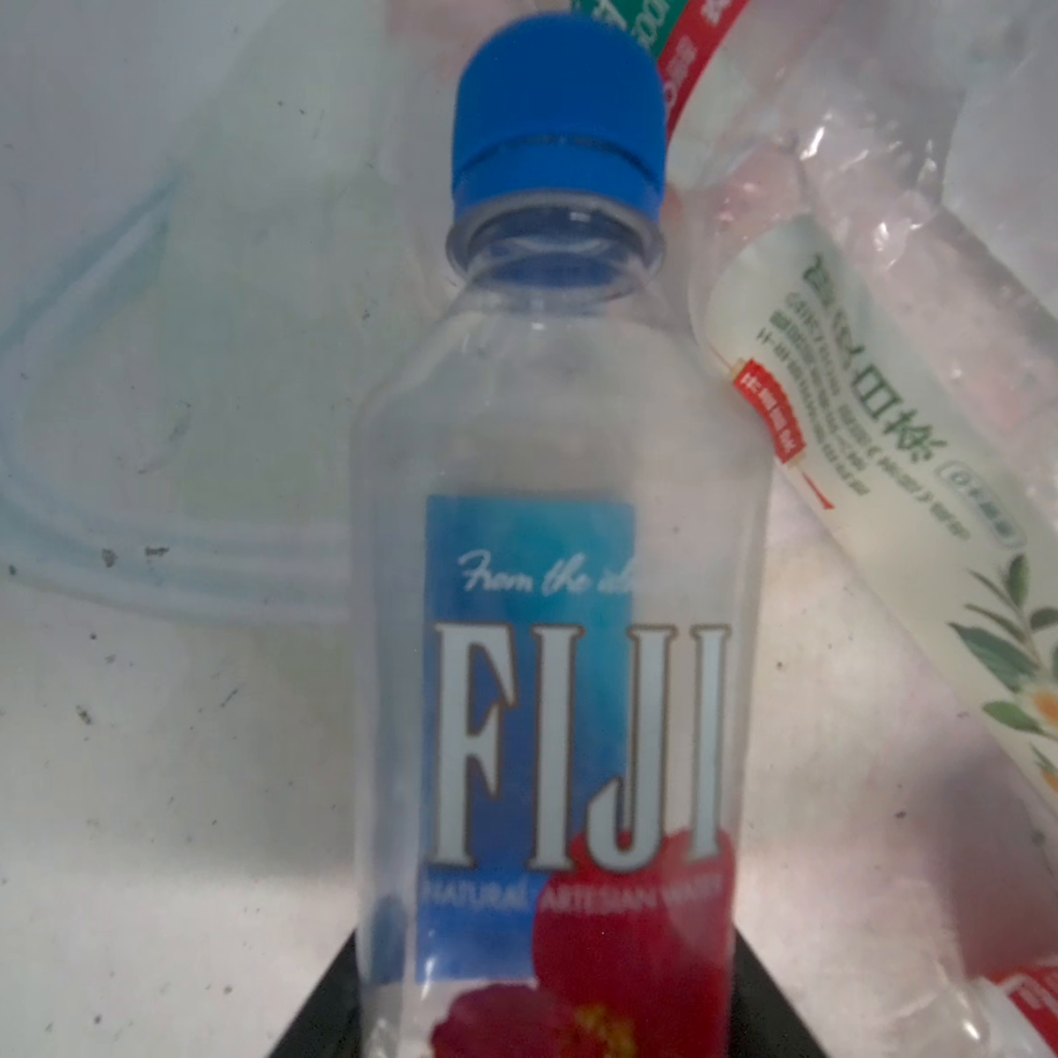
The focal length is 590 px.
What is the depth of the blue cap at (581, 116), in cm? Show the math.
Actual size ≈ 2.8 cm
Edges: (456, 115), (665, 117)
Size in pixels = √((665 − 456)² + (117 − 115)²) = 209 px
Depth = focal length × actual size / size in pixels = 590 × 2.8 / 209 = 7.9 cm
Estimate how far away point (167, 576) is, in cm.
11.9
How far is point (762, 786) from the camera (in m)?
0.123
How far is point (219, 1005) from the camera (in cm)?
12.0
